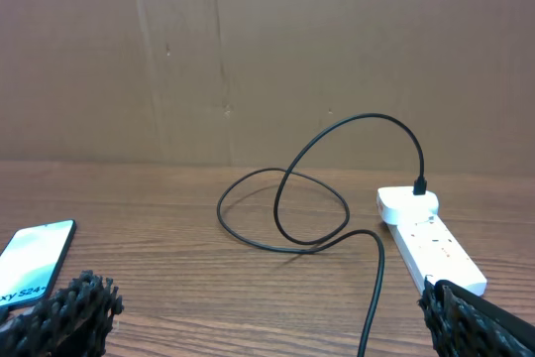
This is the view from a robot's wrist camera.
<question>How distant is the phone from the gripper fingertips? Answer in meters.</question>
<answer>0.395 m</answer>
